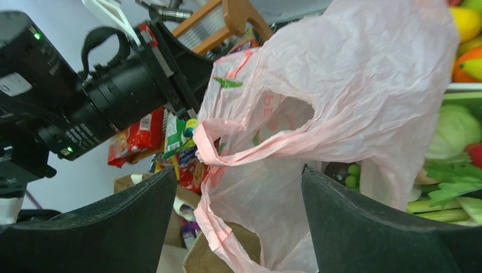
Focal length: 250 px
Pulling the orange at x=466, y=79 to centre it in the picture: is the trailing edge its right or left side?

right

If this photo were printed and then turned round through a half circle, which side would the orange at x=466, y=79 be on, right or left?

left

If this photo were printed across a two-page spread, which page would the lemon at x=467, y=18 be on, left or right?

right

